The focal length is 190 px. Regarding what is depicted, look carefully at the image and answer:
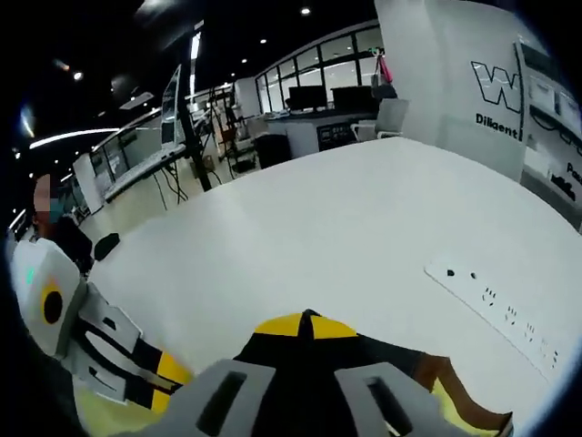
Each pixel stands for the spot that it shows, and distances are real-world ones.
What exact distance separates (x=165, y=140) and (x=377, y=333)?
0.765 metres

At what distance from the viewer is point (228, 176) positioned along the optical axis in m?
2.862

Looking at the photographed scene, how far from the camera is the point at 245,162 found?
10.401 feet

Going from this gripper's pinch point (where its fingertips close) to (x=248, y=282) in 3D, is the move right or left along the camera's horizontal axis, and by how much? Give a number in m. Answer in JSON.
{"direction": "left", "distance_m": 0.071}

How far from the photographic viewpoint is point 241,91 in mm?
4782

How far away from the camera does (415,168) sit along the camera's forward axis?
40.3 cm

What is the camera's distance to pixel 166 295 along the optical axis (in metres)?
0.190

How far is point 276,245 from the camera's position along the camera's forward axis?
0.809 feet

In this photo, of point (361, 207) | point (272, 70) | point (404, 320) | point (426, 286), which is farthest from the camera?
point (272, 70)

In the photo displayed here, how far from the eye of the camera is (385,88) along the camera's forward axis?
5.257 ft

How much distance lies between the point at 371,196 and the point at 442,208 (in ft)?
0.431

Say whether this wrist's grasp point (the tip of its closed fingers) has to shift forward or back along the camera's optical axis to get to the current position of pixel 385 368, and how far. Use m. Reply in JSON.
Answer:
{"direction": "back", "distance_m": 0.077}

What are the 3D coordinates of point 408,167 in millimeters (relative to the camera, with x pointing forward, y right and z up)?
(417, 270, 155)

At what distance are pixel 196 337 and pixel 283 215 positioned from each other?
0.707 feet

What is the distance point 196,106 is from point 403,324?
22.568 ft

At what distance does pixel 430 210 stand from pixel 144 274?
1.569 ft

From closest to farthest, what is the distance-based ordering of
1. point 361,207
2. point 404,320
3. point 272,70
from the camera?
1. point 404,320
2. point 361,207
3. point 272,70

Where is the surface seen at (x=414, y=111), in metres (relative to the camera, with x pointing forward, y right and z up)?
(1.607, 1.270, 1.324)

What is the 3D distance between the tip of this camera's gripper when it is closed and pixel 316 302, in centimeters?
4.8

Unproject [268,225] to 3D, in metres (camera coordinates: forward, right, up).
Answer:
(0.286, -0.051, 0.004)

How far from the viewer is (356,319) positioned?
15.2 cm

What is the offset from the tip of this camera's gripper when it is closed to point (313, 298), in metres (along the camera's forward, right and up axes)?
(0.049, -0.001, -0.013)

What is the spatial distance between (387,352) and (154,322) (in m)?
0.247

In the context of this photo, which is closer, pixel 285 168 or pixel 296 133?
pixel 285 168

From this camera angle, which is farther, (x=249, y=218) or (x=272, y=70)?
(x=272, y=70)

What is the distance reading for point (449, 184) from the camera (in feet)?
1.072
